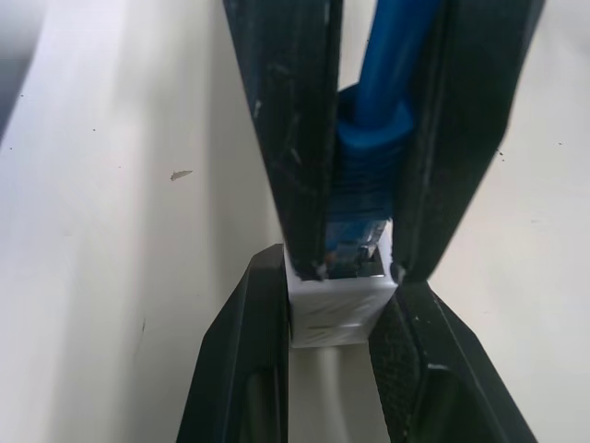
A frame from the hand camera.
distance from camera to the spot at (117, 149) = 131 mm
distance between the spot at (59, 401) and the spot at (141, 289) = 33 mm
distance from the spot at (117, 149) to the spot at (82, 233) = 35 mm
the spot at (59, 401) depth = 90 mm
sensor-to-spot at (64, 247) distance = 110 mm
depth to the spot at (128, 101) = 142 mm
